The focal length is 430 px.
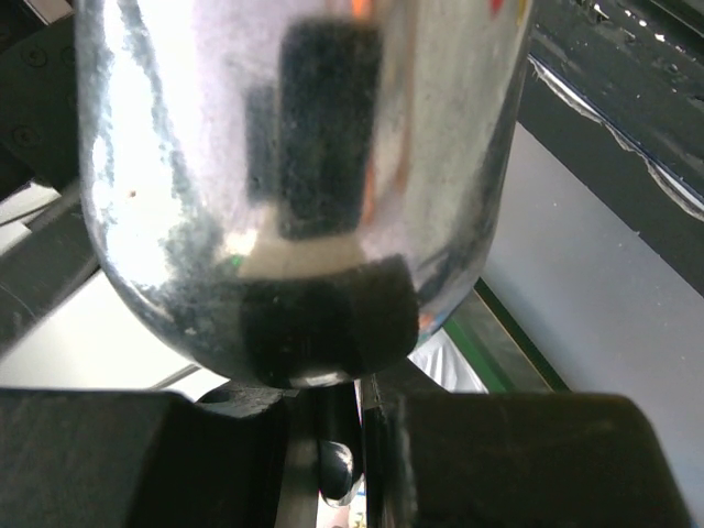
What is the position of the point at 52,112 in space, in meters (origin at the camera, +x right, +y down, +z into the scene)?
(-0.092, -0.045, 0.128)

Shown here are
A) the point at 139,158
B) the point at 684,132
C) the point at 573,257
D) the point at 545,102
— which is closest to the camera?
the point at 139,158

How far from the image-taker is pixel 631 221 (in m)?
0.32

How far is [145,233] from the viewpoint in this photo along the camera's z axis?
0.219 ft

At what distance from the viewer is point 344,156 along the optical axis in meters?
0.06

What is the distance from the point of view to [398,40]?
59mm

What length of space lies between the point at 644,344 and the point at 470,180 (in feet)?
1.24

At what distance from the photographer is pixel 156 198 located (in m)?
0.06

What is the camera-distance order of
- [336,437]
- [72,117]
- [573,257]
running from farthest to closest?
1. [573,257]
2. [72,117]
3. [336,437]

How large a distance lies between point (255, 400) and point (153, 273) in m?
0.03

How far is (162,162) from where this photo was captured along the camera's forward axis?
0.06m

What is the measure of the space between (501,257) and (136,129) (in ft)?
1.58

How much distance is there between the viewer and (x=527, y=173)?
1.290 feet

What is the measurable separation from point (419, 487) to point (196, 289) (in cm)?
5.0

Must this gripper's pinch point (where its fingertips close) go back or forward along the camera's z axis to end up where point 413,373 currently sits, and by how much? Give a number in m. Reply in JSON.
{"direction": "back", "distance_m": 0.062}

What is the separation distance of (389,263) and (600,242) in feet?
1.13

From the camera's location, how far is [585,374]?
46.1 cm

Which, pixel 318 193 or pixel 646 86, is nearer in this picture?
pixel 318 193

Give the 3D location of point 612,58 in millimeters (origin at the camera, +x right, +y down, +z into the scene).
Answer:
(162, -131, 275)

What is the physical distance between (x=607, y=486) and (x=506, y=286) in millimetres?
518

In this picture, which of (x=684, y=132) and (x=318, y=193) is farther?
(x=684, y=132)

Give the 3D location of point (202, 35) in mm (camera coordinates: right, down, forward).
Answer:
(-20, -29, 55)

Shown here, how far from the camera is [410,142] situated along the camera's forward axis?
6.5 centimetres

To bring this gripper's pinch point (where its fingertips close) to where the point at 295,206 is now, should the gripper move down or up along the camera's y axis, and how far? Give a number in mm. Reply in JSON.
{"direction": "up", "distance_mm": 27}

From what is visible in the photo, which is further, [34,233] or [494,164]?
[34,233]

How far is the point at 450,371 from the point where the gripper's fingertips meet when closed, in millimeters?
774

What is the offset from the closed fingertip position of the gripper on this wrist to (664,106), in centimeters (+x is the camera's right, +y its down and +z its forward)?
(19.1, -11.3, 11.1)
